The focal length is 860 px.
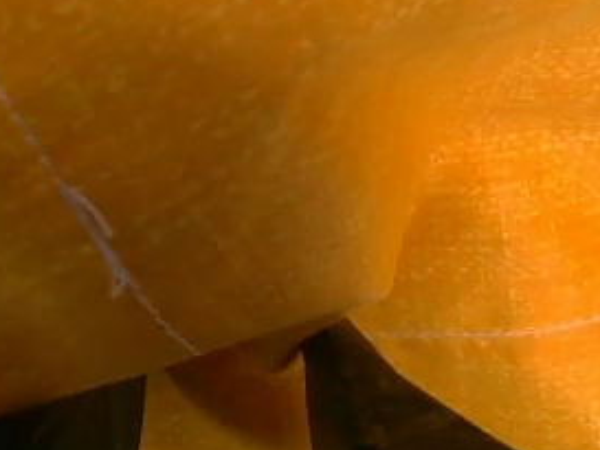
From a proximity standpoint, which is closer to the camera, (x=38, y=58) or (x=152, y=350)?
(x=38, y=58)

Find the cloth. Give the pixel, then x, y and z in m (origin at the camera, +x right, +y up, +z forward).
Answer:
(209, 18), at (-0.010, 0.022, 0.090)

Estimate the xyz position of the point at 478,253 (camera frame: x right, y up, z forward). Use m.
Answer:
(0.030, -0.005, 0.147)

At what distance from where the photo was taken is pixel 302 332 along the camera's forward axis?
12.7cm

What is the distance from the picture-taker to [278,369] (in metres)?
0.152

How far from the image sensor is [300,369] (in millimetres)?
156

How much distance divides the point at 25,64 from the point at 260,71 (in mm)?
25

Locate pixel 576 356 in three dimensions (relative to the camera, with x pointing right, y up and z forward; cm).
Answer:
(4.9, -2.3, 15.4)

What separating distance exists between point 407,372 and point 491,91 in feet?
0.169

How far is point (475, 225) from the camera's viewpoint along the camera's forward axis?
0.146 m

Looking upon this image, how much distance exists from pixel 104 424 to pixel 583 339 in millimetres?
88

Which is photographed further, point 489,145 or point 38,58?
point 489,145

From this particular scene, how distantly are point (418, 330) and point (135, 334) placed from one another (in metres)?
0.059

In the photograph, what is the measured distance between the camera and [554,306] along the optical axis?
0.492ft

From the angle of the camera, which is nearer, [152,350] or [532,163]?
[152,350]

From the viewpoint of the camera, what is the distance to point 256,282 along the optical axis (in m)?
0.112

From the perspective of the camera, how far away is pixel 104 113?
3.62 inches

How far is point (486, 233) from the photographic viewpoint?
146 mm
